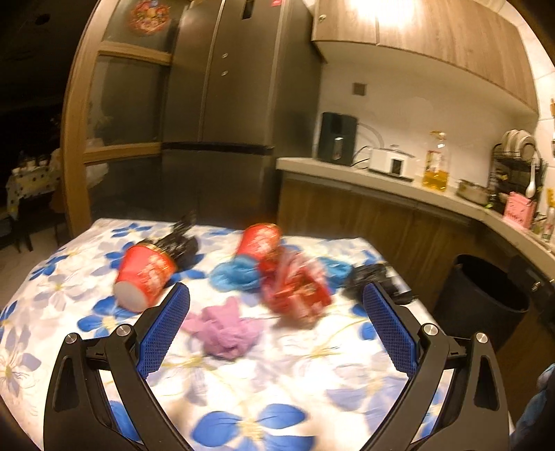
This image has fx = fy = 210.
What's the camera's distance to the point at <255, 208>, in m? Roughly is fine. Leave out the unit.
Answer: 0.93
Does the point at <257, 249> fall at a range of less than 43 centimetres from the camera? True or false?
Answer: True.
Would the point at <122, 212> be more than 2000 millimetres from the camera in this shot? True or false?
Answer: False.
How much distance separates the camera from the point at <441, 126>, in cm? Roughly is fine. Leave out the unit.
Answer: 97
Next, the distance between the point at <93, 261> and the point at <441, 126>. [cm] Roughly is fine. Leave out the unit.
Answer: 173
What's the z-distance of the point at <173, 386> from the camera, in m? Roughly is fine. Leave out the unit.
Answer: 0.14
